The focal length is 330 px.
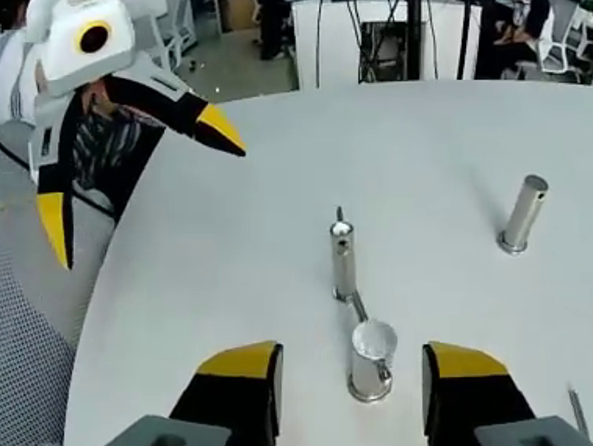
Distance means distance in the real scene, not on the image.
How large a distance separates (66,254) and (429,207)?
291 mm

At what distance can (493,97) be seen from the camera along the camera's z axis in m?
0.453

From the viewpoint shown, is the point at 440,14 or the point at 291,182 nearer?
the point at 291,182

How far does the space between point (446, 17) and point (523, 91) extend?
1.448m

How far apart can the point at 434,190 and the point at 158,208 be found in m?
0.285

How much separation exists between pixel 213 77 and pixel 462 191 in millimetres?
3286

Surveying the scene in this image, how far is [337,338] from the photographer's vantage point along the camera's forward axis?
208 mm

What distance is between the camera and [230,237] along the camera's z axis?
0.291 meters

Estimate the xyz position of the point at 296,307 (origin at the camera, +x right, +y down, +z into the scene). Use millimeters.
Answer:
(-1, 60, 230)

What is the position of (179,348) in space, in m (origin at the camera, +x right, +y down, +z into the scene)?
(-0.085, 0.090, 0.215)

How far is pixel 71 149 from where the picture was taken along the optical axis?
0.190 m

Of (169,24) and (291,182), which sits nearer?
(291,182)

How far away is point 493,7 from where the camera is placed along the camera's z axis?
1637 mm

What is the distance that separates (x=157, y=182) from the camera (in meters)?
0.375

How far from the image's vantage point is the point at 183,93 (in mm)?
242

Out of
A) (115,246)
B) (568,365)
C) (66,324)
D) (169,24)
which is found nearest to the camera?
(568,365)

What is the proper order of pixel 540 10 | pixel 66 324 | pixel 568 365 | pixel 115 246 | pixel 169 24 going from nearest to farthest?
pixel 568 365 < pixel 66 324 < pixel 115 246 < pixel 540 10 < pixel 169 24

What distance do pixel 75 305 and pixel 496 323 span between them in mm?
350

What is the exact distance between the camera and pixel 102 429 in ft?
0.546

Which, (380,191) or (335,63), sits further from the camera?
(335,63)

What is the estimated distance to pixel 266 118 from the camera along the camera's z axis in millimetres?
461

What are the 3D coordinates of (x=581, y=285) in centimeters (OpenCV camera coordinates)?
(22.7, 5.7, 19.1)

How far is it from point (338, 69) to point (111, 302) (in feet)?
6.400
